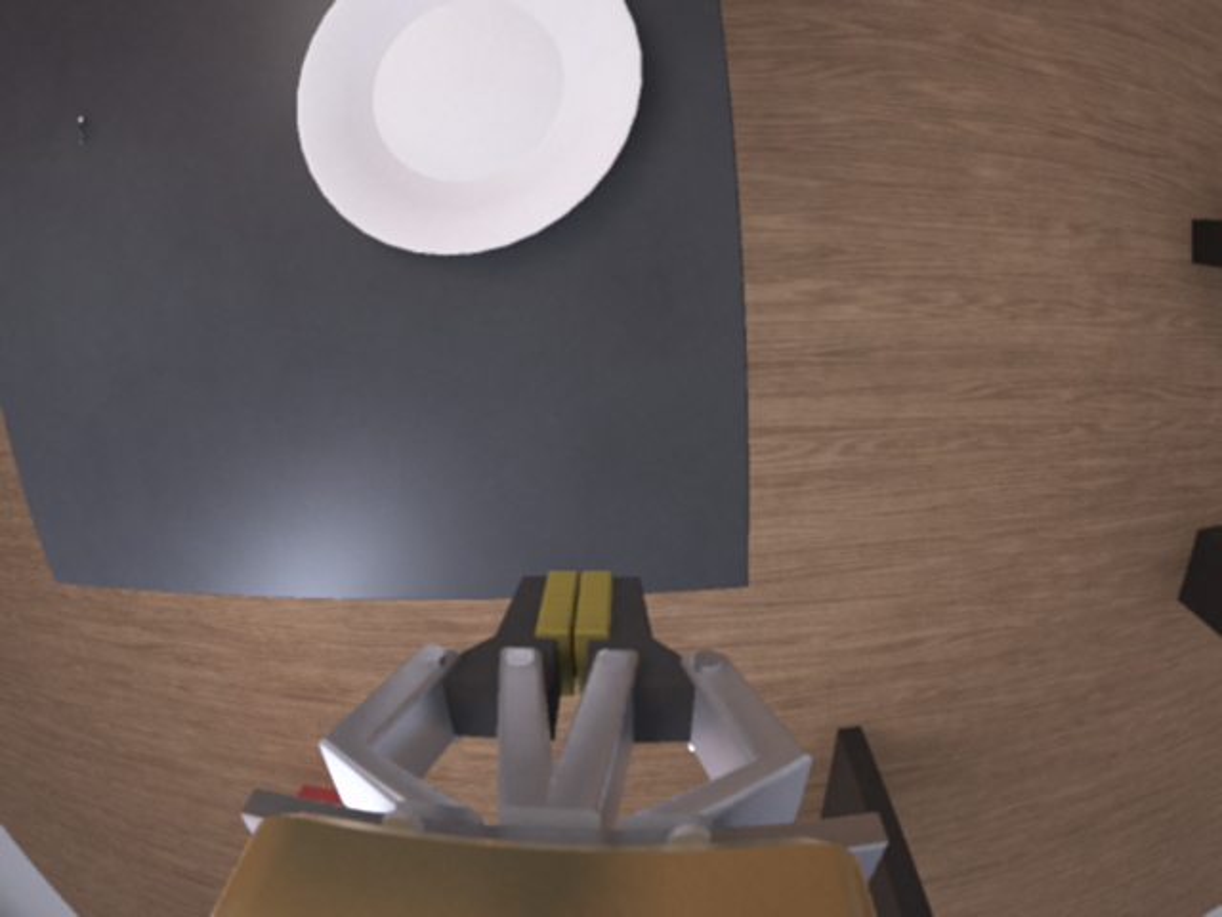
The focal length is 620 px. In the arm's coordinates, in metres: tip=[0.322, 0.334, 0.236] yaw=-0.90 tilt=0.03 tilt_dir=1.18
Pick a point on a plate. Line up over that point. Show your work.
Plate: at (466, 113)
Where the gripper would land: (620, 360)
Gap right in the image ≈ -0.096 m
Gap up in the image ≈ 0.169 m
Image right, in the arm's axes = (cos(yaw), sin(yaw)) = (cos(-0.90), sin(-0.90)) = (0.622, -0.783)
Image up, in the arm's axes = (-sin(yaw), cos(yaw)) = (0.783, 0.622)
Move = gap right * image right + gap up * image up = -0.096 * (0.622, -0.783) + 0.169 * (0.783, 0.622) = (0.073, 0.180) m
Goal = tip + move = (0.322, 0.334) + (0.073, 0.180) = (0.395, 0.514) m
Distance to move = sqrt(0.073^2 + 0.180^2) = 0.194 m
Lined up to begin with (within 0.02 m)? 0.194 >= 0.02, so no
